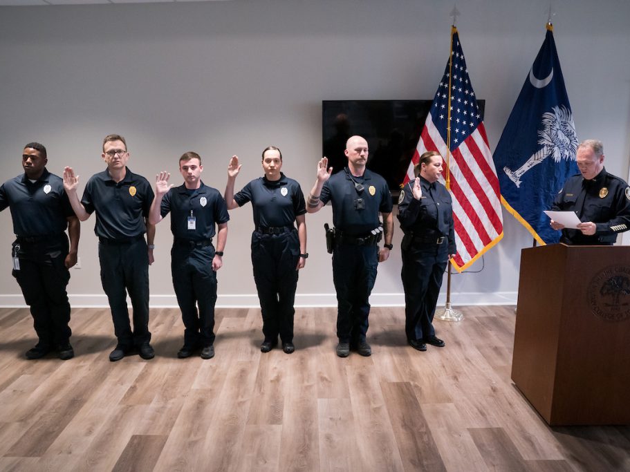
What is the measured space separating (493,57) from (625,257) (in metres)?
2.62

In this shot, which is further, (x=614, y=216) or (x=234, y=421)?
(x=614, y=216)

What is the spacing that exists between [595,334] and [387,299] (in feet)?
7.70

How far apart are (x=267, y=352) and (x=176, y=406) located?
2.95ft

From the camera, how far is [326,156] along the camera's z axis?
14.0ft

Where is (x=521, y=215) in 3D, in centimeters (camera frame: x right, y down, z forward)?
(189, -18, 420)

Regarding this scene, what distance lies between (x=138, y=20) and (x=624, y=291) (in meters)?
4.34

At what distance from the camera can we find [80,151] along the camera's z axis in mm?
4345

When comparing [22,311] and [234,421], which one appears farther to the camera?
[22,311]

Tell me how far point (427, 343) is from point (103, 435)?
7.95 feet

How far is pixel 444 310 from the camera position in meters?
4.43

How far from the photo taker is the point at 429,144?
160 inches

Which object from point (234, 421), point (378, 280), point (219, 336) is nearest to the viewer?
point (234, 421)

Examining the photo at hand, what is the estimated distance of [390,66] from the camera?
167 inches

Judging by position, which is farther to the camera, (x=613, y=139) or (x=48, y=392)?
(x=613, y=139)

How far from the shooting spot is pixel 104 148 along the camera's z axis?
10.1 feet

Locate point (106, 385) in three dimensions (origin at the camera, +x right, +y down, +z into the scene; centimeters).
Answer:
(-139, 100, 299)

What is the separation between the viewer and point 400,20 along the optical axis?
4192 millimetres

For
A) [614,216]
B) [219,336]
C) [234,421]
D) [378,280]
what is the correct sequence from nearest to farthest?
[234,421], [614,216], [219,336], [378,280]

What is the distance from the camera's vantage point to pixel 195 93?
14.1ft

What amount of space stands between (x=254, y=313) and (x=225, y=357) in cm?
103

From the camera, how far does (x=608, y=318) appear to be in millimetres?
2397

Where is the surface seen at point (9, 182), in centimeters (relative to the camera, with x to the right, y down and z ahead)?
(-219, -39, 320)
